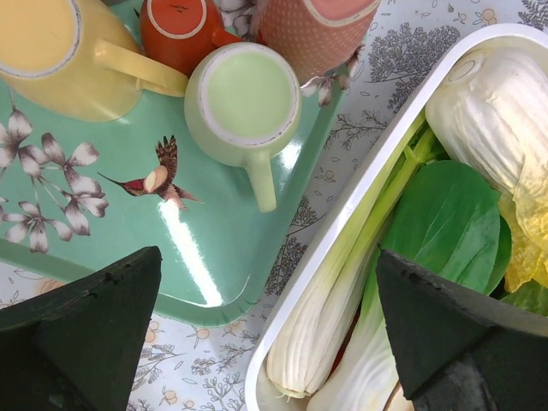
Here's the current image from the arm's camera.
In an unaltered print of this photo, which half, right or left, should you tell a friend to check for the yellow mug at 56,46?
left

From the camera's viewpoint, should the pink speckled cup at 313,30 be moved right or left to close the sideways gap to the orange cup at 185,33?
left

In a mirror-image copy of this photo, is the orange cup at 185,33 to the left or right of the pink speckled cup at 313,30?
right

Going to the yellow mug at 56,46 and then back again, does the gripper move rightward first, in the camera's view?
no

